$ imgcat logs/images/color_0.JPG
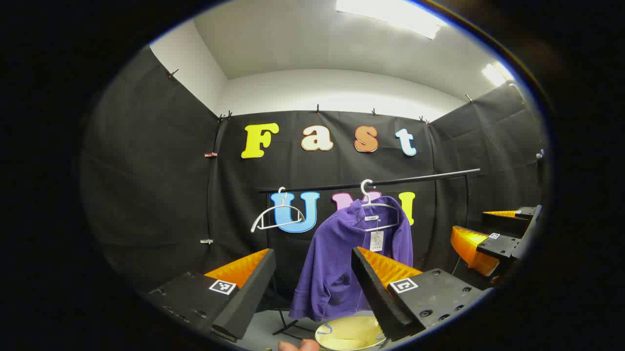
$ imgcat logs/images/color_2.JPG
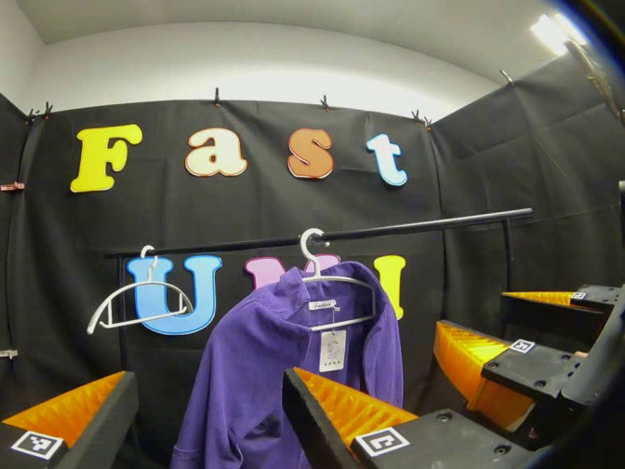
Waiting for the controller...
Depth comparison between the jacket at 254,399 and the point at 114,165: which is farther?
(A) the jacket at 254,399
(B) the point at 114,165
B
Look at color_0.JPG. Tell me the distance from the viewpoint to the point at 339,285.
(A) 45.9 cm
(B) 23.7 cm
A
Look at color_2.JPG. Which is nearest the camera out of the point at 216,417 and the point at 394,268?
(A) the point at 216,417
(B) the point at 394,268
A
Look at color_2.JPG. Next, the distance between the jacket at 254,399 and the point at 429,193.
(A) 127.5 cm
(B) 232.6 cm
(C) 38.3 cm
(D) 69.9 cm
A
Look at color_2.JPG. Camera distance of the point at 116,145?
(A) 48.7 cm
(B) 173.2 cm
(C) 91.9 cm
C
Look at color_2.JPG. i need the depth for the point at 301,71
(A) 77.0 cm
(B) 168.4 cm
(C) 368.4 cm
B
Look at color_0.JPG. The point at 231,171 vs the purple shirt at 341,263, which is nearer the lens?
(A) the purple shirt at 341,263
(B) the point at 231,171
A
